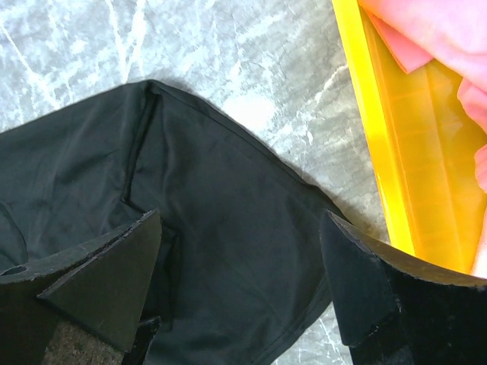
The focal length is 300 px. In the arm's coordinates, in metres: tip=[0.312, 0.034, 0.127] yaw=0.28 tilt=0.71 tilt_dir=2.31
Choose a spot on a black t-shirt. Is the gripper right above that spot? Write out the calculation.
Black t-shirt: pixel (229, 229)
Spot straight below the gripper: (293, 171)
Error right in the image: about -0.061 m
Error up in the image: about -0.063 m
Image right, in the arm's axes = (cos(yaw), sin(yaw)) = (cos(0.28), sin(0.28)) = (0.961, 0.276)
Image up, in the arm's axes = (-sin(yaw), cos(yaw)) = (-0.276, 0.961)
Move = error right * image right + error up * image up = -0.061 * (0.961, 0.276) + (-0.063) * (-0.276, 0.961) = (-0.041, -0.077) m
Goal = tip + move = (0.312, 0.034) + (-0.041, -0.077) = (0.271, -0.043) m
Distance to move = sqrt((-0.041)^2 + (-0.077)^2) = 0.087 m
Lined up (within 0.02 m)? 0.087 >= 0.02, so no
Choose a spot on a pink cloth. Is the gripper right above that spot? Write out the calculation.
Pink cloth: pixel (426, 38)
Spot straight below the gripper: (293, 171)
Error right in the image: about 0.084 m
Error up in the image: about 0.094 m
Image right, in the arm's axes = (cos(yaw), sin(yaw)) = (cos(0.28), sin(0.28)) = (0.961, 0.276)
Image up, in the arm's axes = (-sin(yaw), cos(yaw)) = (-0.276, 0.961)
Move = error right * image right + error up * image up = 0.084 * (0.961, 0.276) + 0.094 * (-0.276, 0.961) = (0.055, 0.114) m
Goal = tip + move = (0.312, 0.034) + (0.055, 0.114) = (0.367, 0.148) m
Distance to move = sqrt(0.055^2 + 0.114^2) = 0.127 m
Lined up (within 0.02 m)? 0.127 >= 0.02, so no
